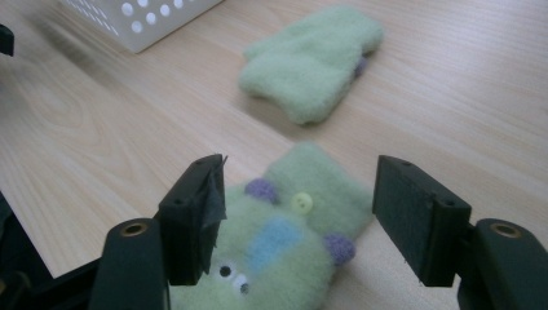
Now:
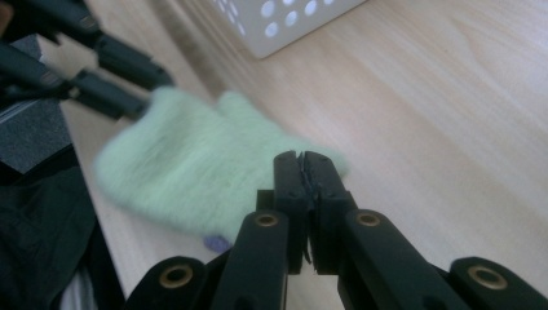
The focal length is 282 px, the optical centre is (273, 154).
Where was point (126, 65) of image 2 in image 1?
moved
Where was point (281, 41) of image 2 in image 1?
[149, 37]
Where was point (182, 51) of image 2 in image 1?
[74, 61]
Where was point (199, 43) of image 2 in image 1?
[88, 54]
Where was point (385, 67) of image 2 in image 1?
[227, 41]
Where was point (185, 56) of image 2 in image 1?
[76, 64]
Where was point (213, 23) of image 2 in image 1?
[99, 40]
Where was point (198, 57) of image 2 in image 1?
[87, 62]
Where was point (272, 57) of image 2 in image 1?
[146, 51]
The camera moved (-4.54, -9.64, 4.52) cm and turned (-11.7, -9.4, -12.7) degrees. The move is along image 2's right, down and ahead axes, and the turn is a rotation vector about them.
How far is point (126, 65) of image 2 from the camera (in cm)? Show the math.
In image 1: it moved, so can't triangulate
Depth by eye: about 14.2 cm
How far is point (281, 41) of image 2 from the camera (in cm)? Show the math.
In image 1: (149, 37)
Lens distortion: small
Corrected for the turn = (149, 37) rotated by (11.7, 9.4, 12.7) degrees = (226, -51)
Parallax in y = -51 - 41 = -92 px
Pixels from centre = -51 - 154 = -205 px
Depth = (focal length * move down - pixels from centre * move ahead) / parallax = (282 * (-9.64) - (-205) * 4.52) / (-92) = (-2718.48 - (-926.6)) / (-92) = -1791.88 / (-92) = 19.5 cm
